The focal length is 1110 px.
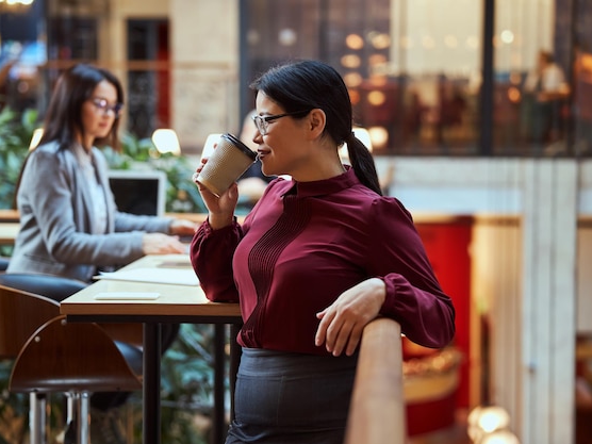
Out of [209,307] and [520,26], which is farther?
[520,26]

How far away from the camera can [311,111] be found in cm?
209

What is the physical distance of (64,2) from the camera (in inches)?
626

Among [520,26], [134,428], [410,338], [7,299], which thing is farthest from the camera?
[520,26]

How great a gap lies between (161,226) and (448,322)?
190 cm

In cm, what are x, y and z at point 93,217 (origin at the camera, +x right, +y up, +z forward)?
(-65, 1, 357)

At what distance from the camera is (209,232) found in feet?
7.65

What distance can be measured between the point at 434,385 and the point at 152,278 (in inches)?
553

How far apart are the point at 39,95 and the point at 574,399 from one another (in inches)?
286

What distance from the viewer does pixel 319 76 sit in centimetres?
209

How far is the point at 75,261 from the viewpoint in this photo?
331 centimetres

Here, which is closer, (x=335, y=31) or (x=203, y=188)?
(x=203, y=188)

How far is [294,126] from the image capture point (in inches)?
82.0

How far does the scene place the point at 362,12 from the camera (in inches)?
561

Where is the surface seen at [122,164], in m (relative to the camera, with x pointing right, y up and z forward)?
(-0.90, 0.30, 5.75)

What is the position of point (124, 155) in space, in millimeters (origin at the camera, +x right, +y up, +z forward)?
(-954, 366, 6145)

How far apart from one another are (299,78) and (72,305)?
2.30ft

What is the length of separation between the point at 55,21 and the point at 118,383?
13.2 meters

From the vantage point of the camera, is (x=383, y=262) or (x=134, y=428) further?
(x=134, y=428)

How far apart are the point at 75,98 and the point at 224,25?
10880 millimetres

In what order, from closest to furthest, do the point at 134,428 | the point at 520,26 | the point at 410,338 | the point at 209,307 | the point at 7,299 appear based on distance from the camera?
the point at 410,338 < the point at 209,307 < the point at 7,299 < the point at 134,428 < the point at 520,26

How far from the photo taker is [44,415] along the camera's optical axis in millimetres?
3336

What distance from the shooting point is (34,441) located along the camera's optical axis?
10.8 ft
